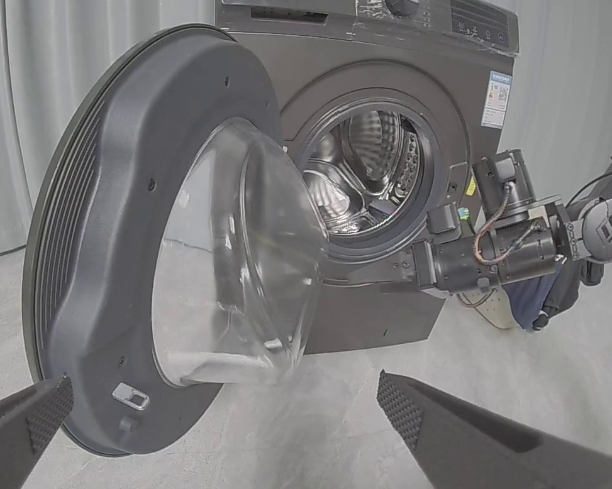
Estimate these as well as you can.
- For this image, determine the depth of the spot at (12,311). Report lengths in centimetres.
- About 72.1 centimetres.
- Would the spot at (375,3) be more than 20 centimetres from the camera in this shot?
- Yes.
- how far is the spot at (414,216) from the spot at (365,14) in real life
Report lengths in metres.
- About 0.414 metres.
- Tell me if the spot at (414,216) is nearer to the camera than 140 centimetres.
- Yes.
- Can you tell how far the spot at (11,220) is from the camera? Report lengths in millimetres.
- About 886 millimetres.
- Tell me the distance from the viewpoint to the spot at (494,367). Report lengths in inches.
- About 35.1 inches.
